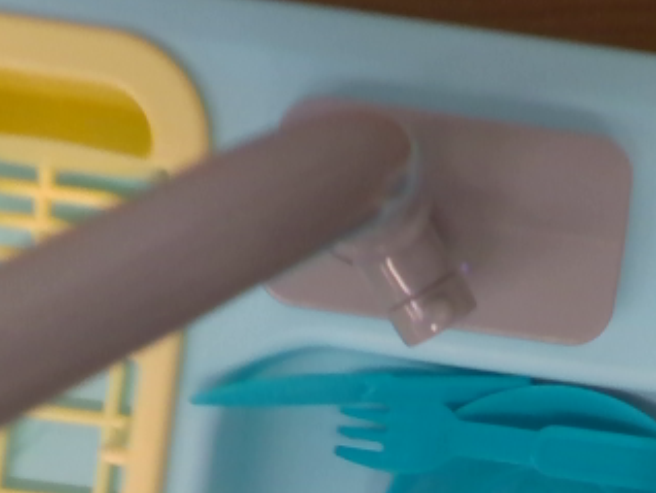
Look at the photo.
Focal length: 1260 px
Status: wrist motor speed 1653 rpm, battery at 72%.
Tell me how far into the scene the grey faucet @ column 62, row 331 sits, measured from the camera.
Around 5.4 inches.

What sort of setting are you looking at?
A light blue toy sink

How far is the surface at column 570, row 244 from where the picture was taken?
Around 11.4 inches.

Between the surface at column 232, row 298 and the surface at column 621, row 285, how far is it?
Around 6.7 inches.

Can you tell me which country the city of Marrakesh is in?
Marrakesh is in Morocco.

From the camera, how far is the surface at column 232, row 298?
Around 6.0 inches.

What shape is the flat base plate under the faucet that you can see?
A rounded rectangle

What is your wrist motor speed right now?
1653 rpm

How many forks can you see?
Just one

